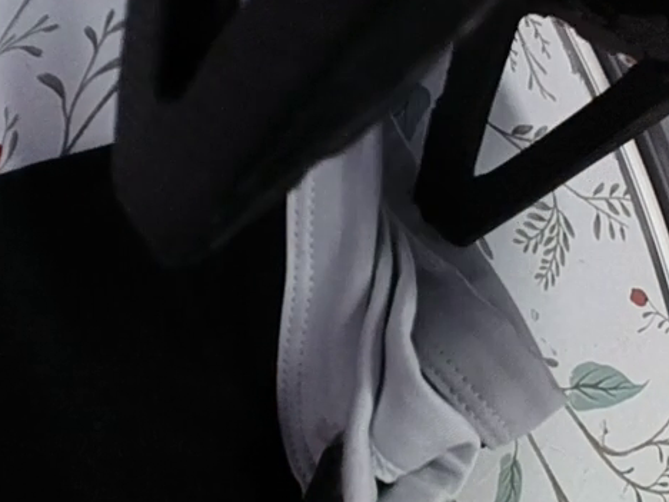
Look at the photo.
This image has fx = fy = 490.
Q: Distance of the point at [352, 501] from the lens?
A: approx. 7.1 centimetres
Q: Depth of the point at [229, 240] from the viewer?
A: approx. 10.7 centimetres
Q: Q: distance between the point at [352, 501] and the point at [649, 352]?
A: approx. 11.7 centimetres
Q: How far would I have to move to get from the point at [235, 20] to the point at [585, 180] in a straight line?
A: approx. 13.7 centimetres
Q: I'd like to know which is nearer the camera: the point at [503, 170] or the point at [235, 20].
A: the point at [235, 20]
